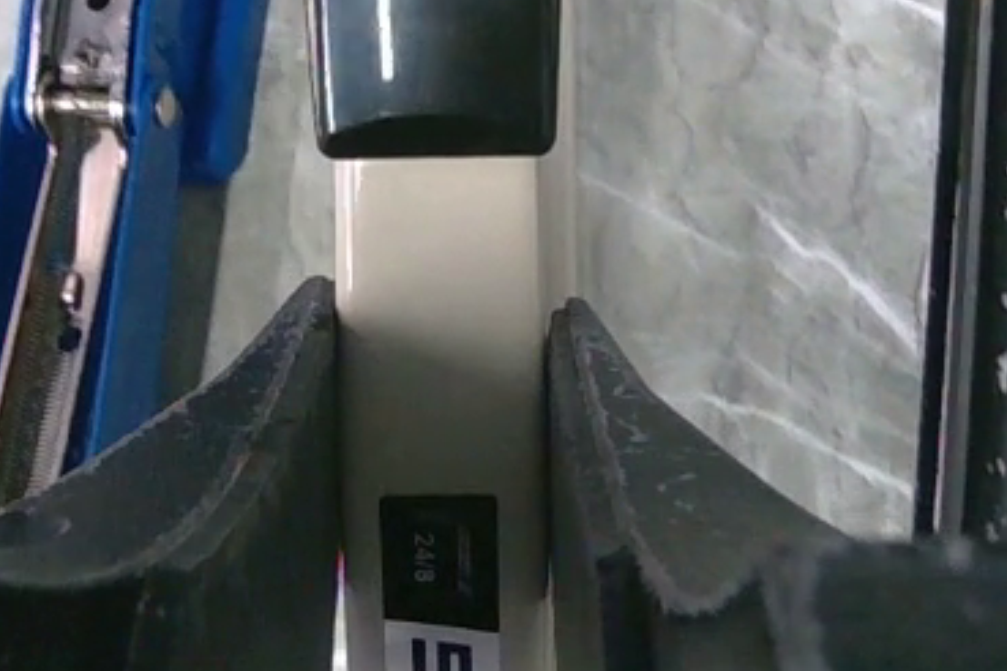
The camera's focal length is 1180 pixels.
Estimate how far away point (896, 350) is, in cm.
17.8
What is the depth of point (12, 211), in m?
0.17
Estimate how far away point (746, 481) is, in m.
0.09
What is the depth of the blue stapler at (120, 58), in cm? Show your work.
Actual size: about 3.8 cm
Opposite edges: (19, 38), (254, 86)
Size in the image = sqrt((254 - 19)^2 + (86 - 38)^2) = 240 px
Distance = focal length * actual size / size in the image = 1180 * 3.8 / 240 = 18.7 cm
